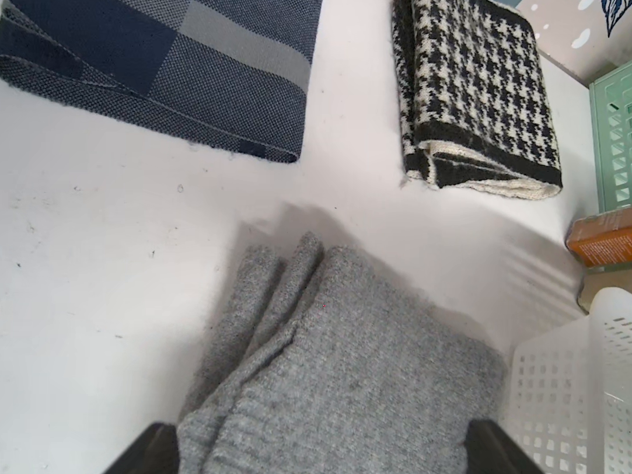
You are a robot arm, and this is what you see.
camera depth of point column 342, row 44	37.7cm
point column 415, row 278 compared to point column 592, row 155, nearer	point column 415, row 278
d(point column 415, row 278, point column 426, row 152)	11.0cm
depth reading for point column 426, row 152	36.2cm
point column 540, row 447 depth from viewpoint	27.9cm
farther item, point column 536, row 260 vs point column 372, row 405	point column 536, row 260
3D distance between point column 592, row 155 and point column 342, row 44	38.2cm
